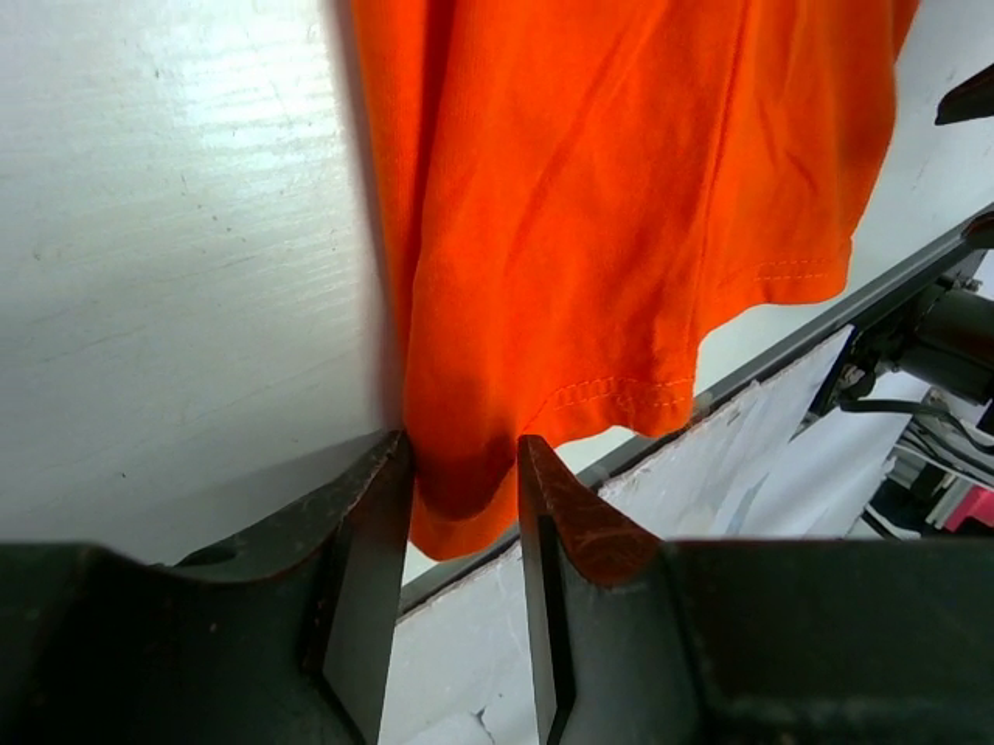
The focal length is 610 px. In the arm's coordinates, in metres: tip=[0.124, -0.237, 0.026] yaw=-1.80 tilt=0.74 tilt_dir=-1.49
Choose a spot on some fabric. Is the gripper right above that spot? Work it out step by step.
Fabric: at (609, 177)
Where the gripper would land: (463, 447)
Offset right in the picture ≈ 0.048 m
Offset up in the picture ≈ 0.054 m
Picture right, in the arm's axes = (cos(yaw), sin(yaw)) = (cos(-1.80), sin(-1.80)) = (-0.227, -0.974)
Picture up, in the arm's axes = (-sin(yaw), cos(yaw)) = (0.974, -0.227)
Move = offset right × picture right + offset up × picture up = 0.048 × (-0.227, -0.974) + 0.054 × (0.974, -0.227) = (0.042, -0.059) m
Target = tip + move = (0.124, -0.237) + (0.042, -0.059) = (0.166, -0.296) m
Distance to move = √(0.042² + (-0.059)²) = 0.072 m
Lined up (within 0.02 m)? 0.072 ≥ 0.02, so no
